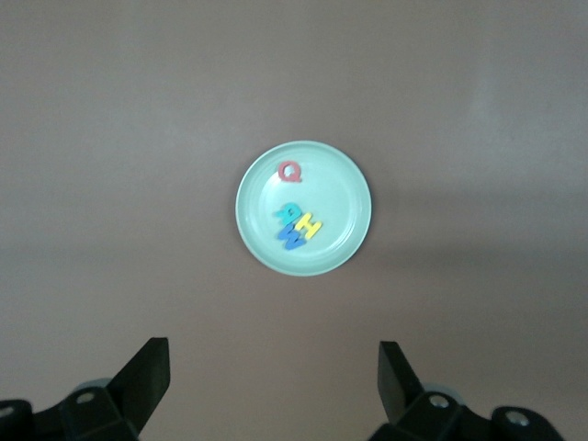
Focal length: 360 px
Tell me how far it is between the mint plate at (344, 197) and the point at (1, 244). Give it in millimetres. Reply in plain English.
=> The straight-line distance between the mint plate at (344, 197) and the point at (1, 244) is 567 mm.
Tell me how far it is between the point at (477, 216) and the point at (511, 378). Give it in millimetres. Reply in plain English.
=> The straight-line distance between the point at (477, 216) and the point at (511, 378) is 279 mm.
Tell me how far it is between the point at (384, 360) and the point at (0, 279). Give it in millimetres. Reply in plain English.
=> The straight-line distance between the point at (384, 360) and the point at (0, 279) is 700 mm.
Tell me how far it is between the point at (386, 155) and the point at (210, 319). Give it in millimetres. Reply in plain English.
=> The straight-line distance between the point at (386, 155) and the point at (210, 319) is 383 mm.
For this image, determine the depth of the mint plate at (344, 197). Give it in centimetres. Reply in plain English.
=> The camera sees the mint plate at (344, 197) at a depth of 54.0 cm.
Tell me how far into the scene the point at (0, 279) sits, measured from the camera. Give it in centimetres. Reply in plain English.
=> The camera sees the point at (0, 279) at a depth of 59.3 cm.
